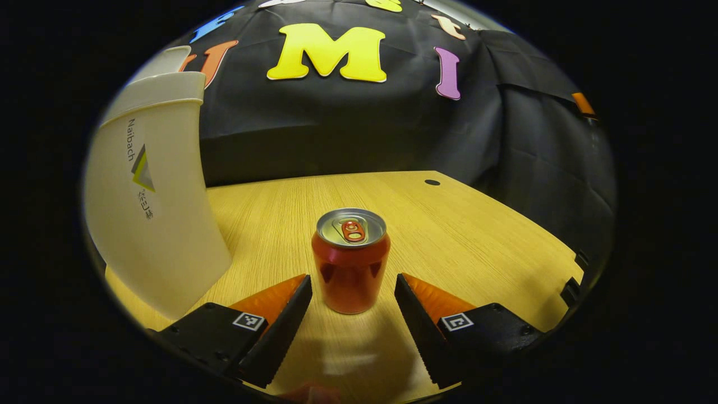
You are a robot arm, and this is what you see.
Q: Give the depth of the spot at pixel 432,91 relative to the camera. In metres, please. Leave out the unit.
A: 0.458
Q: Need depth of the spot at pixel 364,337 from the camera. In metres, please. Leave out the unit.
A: 0.128
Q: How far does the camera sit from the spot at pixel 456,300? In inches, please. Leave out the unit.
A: 3.6
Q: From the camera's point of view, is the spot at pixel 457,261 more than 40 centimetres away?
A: no
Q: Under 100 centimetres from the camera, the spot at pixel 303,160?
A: yes
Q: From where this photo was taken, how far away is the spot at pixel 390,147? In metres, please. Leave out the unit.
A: 0.555
